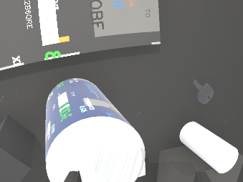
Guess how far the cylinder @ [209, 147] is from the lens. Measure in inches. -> Looks like 9.3 inches.
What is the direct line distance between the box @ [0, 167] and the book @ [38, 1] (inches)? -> roughly 5.9 inches
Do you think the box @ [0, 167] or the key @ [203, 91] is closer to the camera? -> I'd say the box.
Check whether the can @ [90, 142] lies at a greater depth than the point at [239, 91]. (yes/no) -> no
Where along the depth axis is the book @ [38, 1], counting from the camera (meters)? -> The depth is 0.177 meters.
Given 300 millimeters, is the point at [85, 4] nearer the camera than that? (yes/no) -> yes
